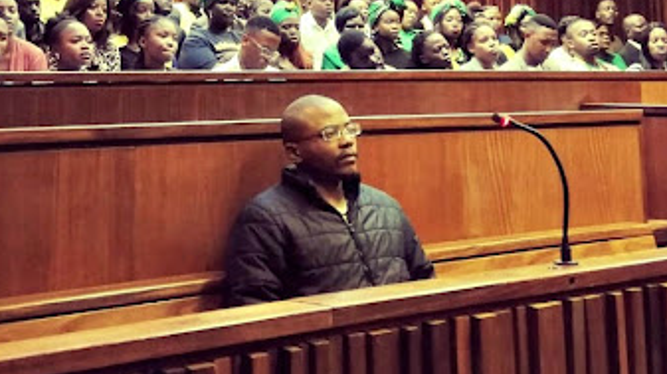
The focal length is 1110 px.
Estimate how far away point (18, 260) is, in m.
3.108
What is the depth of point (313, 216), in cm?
343.4
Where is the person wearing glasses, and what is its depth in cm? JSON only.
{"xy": [319, 220], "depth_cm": 343.6}
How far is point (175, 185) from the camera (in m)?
3.402
